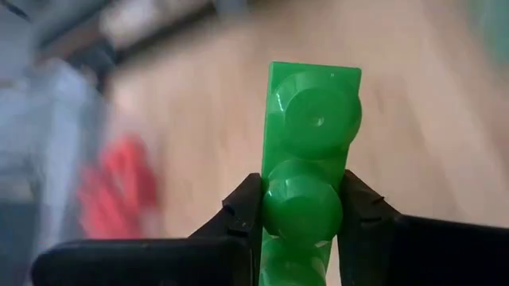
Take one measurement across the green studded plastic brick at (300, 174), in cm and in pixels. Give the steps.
Physical size ≈ 2.9 cm
Endpoints: (261, 172), (341, 178)
Apparent size = √((341 - 261)² + (178 - 172)²) = 80 px
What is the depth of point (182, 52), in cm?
44.3
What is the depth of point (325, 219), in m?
0.084
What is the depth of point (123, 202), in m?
0.324
